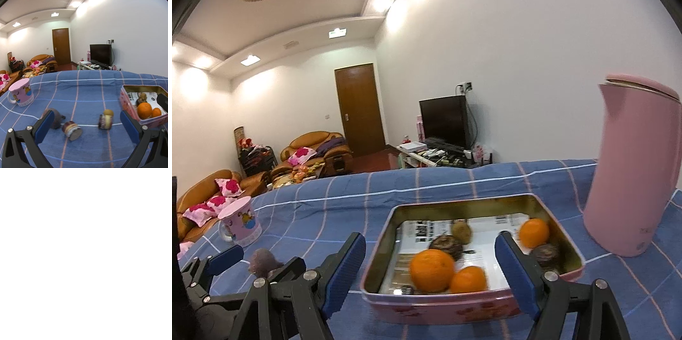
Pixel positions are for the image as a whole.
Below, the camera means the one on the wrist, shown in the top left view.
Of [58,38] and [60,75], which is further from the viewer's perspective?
[58,38]

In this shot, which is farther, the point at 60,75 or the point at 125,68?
the point at 125,68

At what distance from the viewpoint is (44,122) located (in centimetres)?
7.4

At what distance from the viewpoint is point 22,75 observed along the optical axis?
2647 millimetres

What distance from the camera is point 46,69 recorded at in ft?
6.768

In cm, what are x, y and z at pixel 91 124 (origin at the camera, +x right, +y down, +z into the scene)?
(1.8, 9.7, 17.2)

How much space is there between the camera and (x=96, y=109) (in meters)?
0.216

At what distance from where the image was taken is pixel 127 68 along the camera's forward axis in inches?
48.91

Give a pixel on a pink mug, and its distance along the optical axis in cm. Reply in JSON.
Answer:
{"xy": [21, 92], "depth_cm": 21.5}

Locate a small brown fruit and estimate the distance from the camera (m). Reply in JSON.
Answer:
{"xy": [108, 112], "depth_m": 0.180}

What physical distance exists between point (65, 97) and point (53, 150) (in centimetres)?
18.3

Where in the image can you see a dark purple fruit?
(56, 119)

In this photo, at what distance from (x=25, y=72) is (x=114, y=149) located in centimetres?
344.4

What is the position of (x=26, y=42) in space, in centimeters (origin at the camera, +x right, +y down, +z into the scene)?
(-289.8, -213.4, 281.9)

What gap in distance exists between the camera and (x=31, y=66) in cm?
272.7

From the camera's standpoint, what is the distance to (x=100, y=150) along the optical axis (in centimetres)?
10.9

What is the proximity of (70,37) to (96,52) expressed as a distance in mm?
2787

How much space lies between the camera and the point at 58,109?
0.223m

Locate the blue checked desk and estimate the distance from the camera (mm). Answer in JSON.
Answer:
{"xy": [84, 90], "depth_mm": 288}

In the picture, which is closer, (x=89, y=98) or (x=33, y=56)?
(x=89, y=98)

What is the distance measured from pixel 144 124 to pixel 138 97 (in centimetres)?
14.9
